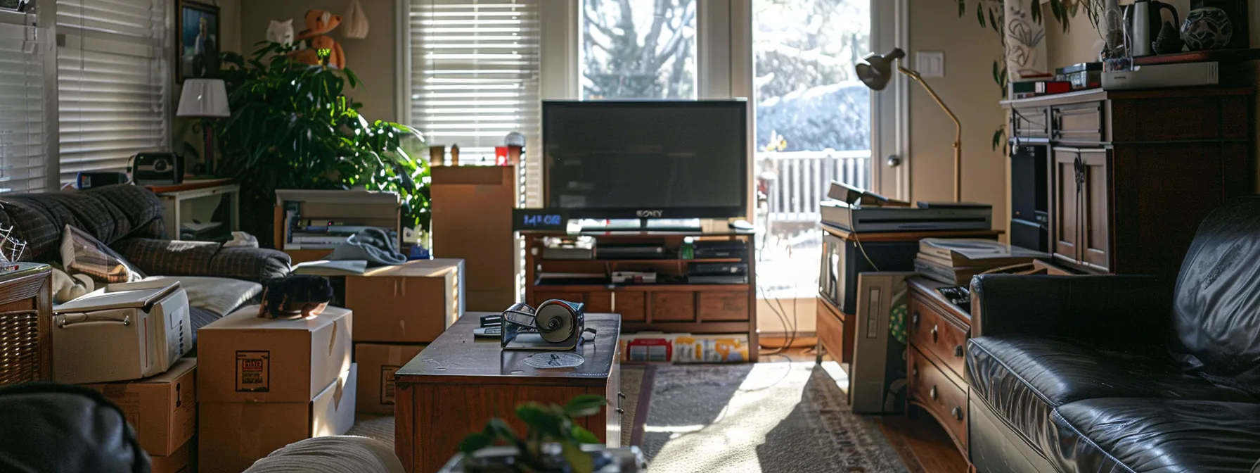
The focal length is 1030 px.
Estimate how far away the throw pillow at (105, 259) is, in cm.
329.1
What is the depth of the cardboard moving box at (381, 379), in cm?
376.6
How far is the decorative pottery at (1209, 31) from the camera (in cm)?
279.1
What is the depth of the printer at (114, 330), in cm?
273.6
